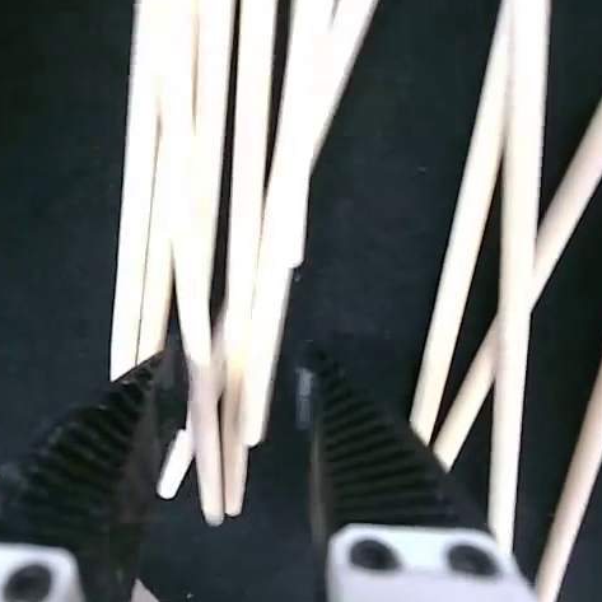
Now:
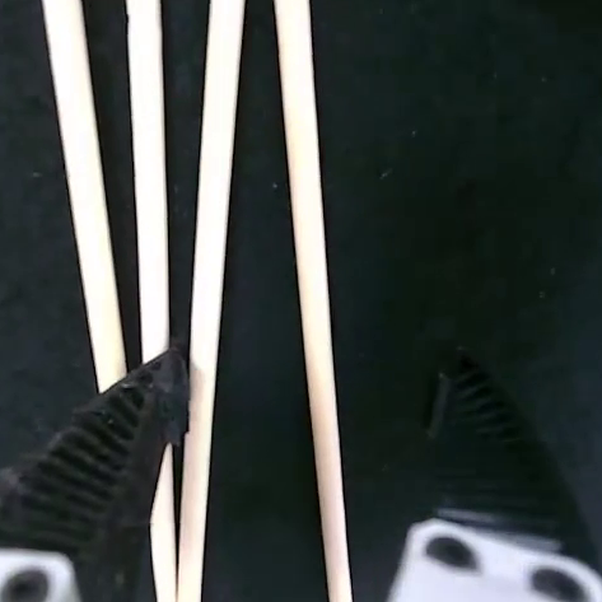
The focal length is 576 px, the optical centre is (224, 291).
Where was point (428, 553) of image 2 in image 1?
on the gripper
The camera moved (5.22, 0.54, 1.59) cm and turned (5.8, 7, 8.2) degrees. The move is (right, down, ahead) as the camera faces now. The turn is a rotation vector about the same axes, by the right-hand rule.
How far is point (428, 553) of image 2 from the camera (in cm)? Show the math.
Same point in image 1: it moves with the camera, so can't triangulate
Estimated depth: about 7.6 cm
